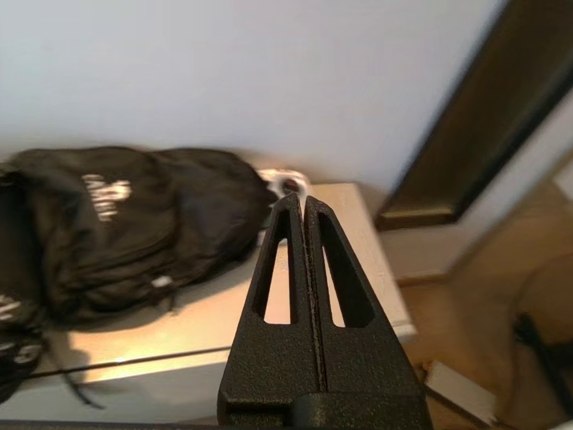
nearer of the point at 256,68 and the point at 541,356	the point at 256,68
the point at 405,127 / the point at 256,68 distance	352 millimetres
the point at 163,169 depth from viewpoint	690 millimetres
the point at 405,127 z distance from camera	812 millimetres
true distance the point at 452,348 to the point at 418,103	1008 millimetres
